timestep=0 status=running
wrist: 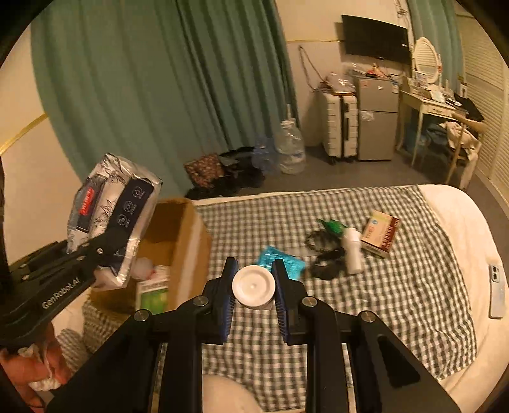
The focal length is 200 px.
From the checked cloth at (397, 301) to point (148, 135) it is 1.36 metres.
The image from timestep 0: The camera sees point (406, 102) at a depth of 1.22 metres.
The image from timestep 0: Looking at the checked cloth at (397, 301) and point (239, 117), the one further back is point (239, 117).
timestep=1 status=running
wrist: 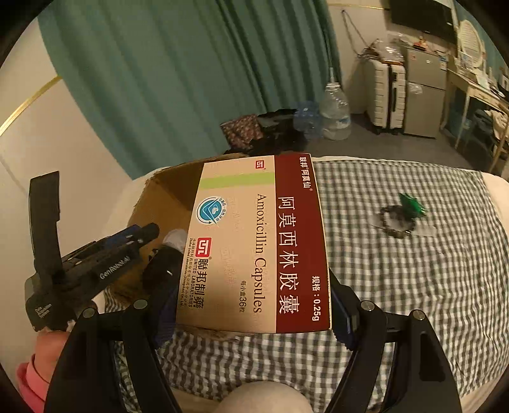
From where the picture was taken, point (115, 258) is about 0.12 metres away.
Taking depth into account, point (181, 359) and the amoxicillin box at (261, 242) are 0.34 metres apart.
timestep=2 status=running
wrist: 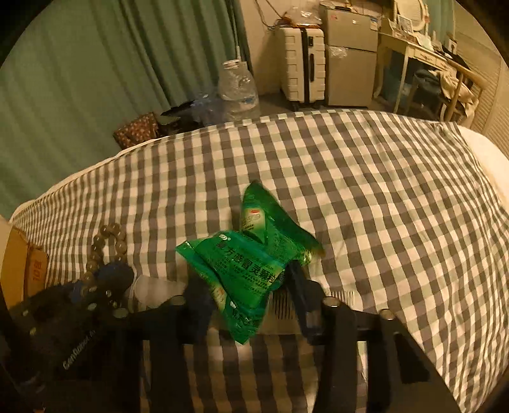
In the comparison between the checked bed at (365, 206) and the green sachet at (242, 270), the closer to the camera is the green sachet.
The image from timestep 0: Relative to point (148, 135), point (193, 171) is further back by 0.61 metres.
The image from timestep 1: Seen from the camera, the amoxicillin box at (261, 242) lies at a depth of 0.09 metres.
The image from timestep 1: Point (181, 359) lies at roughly 0.27 metres from the camera.
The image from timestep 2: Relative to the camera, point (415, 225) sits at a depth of 0.11 metres.
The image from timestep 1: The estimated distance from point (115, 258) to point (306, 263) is 0.14 metres.
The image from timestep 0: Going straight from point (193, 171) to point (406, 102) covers 2.15 metres.
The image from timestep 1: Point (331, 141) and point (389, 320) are 1.56 metres apart.
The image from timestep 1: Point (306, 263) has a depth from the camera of 0.08 metres.
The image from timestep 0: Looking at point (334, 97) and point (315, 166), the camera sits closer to point (334, 97).
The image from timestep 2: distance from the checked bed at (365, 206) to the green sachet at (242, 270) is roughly 0.10 metres
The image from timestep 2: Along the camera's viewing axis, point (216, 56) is 1.21 metres out.
